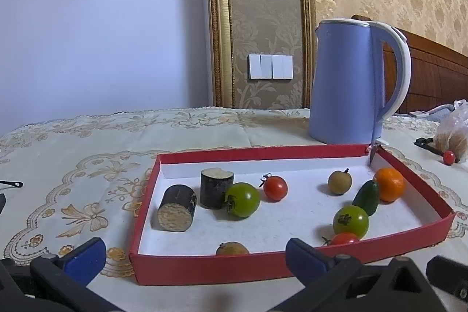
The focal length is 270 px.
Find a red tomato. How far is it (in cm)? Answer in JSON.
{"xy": [276, 189], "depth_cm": 28.9}
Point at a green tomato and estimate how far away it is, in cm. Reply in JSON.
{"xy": [243, 198], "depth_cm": 25.9}
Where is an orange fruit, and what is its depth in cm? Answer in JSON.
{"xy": [389, 179], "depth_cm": 26.1}
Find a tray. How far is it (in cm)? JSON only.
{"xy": [415, 222], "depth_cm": 22.9}
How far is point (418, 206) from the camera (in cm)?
24.1
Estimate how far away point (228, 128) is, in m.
0.551
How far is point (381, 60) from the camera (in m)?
0.366
